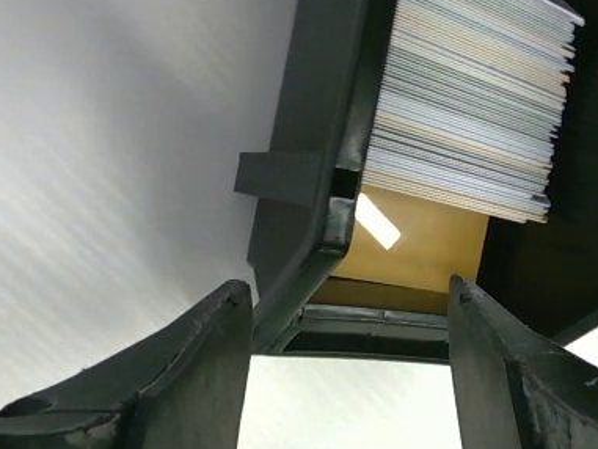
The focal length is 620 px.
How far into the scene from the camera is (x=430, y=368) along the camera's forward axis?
25.7 cm

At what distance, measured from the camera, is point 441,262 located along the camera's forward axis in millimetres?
235

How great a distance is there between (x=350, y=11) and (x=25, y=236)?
0.119 m

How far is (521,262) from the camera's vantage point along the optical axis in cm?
22.9

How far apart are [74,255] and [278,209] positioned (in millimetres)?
67

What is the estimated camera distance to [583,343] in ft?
0.955

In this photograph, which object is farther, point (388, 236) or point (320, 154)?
point (388, 236)

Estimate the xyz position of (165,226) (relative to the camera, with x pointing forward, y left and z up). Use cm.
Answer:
(20.9, 4.4, -0.1)

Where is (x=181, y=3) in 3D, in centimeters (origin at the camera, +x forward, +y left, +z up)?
(20.3, 3.8, 7.3)

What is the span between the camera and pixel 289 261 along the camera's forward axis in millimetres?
166

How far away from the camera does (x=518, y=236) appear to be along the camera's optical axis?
0.232 m

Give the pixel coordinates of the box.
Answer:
(322, 105)

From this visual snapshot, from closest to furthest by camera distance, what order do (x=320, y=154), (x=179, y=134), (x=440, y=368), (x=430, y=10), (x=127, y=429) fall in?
(x=127, y=429)
(x=320, y=154)
(x=430, y=10)
(x=179, y=134)
(x=440, y=368)

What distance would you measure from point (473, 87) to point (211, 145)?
0.090m

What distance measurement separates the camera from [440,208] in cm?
23.1

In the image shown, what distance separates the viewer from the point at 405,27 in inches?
7.27

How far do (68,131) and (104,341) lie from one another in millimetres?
68
